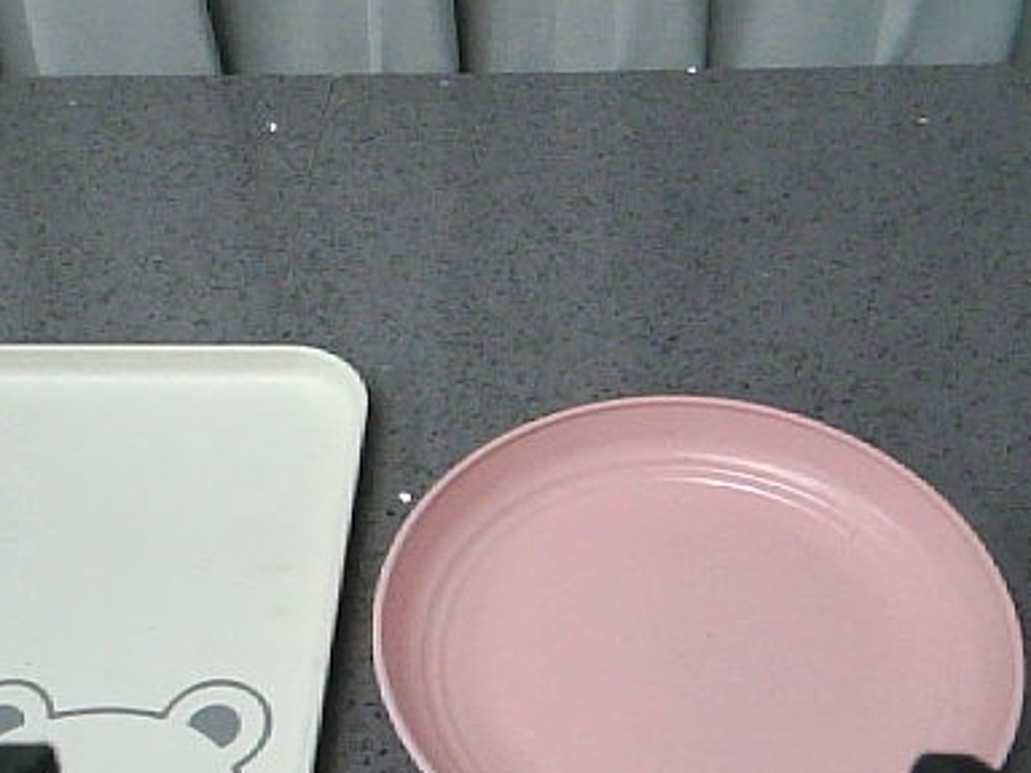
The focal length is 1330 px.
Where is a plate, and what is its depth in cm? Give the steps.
Position in the image: (680, 629)
Edges: (377, 654), (1021, 654)
Apparent size = 1021 − 377 = 644 px
Actual size ≈ 19.4 cm
Distance = focal length × actual size ÷ apparent size = 1330 × 19.4 ÷ 644 = 40.1 cm
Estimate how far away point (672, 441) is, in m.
0.484
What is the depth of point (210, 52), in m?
0.708
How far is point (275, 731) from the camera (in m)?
0.420
